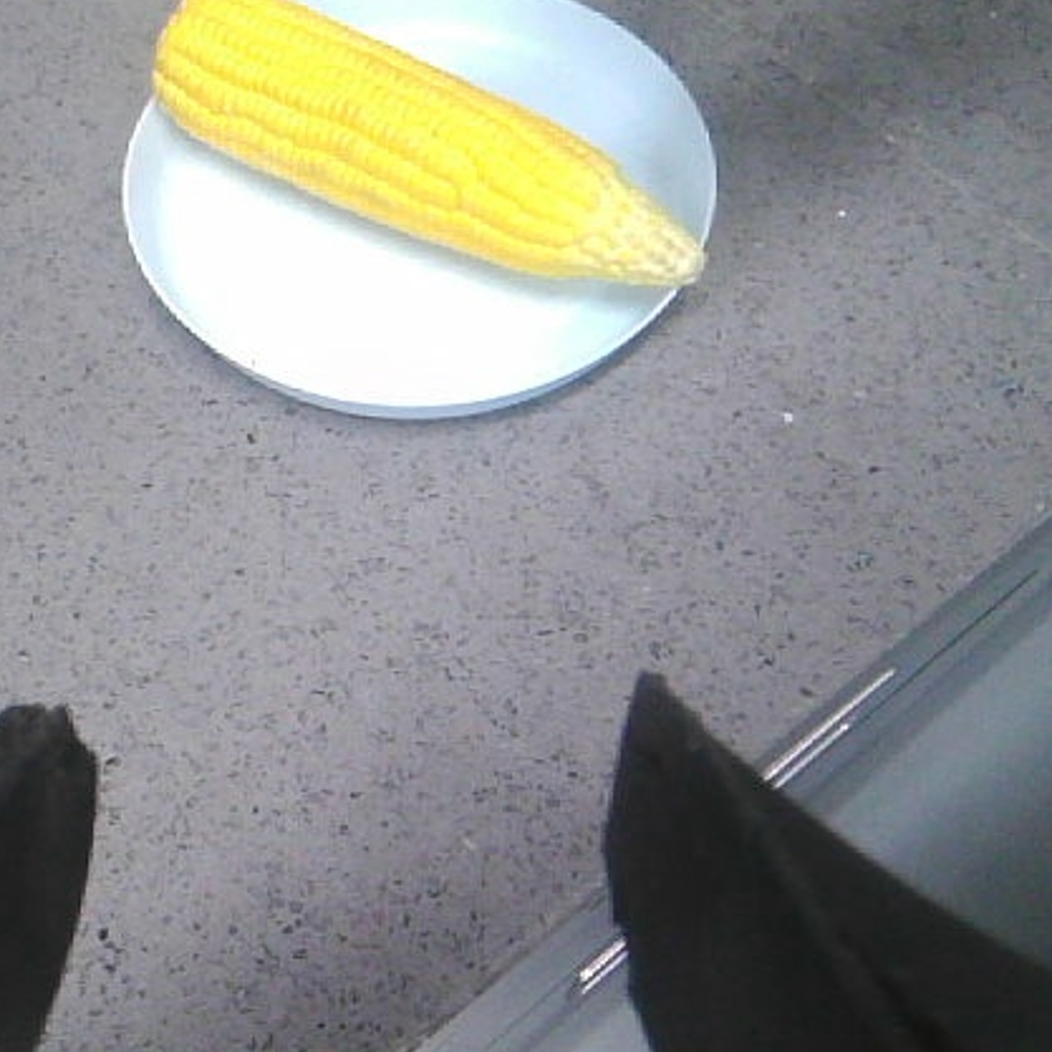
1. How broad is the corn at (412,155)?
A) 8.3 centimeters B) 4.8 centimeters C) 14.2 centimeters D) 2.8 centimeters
B)
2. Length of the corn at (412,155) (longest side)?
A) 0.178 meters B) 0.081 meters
A)
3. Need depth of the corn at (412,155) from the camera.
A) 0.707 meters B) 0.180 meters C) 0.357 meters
C)
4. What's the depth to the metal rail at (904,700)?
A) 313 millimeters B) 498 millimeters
A)
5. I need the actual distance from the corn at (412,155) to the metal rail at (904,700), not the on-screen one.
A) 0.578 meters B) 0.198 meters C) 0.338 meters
B)
